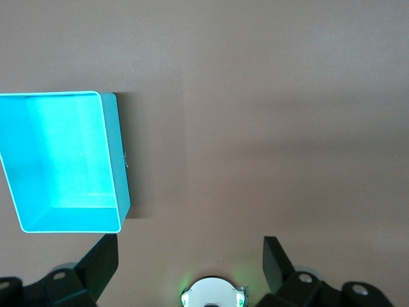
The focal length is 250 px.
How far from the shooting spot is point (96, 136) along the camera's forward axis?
0.612 m

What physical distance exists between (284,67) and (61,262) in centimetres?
81.4

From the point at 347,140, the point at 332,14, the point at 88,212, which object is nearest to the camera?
the point at 332,14

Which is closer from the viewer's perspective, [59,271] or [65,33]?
[59,271]

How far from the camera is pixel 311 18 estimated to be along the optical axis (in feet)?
1.694

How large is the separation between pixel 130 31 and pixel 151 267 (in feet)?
2.063

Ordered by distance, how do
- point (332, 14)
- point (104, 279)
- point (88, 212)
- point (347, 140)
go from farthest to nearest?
point (88, 212) > point (347, 140) > point (332, 14) > point (104, 279)

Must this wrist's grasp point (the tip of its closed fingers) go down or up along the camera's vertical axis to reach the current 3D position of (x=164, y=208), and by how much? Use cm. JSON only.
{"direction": "down", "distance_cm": 7.7}

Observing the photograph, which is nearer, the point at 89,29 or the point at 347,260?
the point at 89,29

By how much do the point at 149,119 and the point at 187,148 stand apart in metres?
0.114

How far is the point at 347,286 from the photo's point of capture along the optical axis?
3.89 inches

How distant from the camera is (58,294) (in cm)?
9.1

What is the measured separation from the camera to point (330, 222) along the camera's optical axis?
0.662m

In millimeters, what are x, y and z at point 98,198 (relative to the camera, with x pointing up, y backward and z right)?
(-114, -666, -291)

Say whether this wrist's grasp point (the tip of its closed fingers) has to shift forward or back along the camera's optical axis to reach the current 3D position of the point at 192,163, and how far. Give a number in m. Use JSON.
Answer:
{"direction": "forward", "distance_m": 0.459}

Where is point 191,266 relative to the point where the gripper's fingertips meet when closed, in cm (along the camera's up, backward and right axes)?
(-25.9, -55.6, -3.6)

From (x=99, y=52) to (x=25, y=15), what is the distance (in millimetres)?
170

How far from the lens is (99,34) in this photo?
539 mm

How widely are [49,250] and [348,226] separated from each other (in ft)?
2.790

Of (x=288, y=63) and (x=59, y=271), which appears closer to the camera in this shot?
(x=59, y=271)

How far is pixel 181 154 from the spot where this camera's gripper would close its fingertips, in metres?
0.461

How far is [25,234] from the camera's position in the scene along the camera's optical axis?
0.705m

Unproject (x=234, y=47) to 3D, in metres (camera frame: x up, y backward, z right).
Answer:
(0.237, -0.538, 0.060)

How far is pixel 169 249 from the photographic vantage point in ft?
2.314

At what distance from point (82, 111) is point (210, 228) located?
444mm

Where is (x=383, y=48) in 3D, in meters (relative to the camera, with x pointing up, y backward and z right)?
(0.231, -0.529, 0.381)

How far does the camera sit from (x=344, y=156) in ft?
1.985
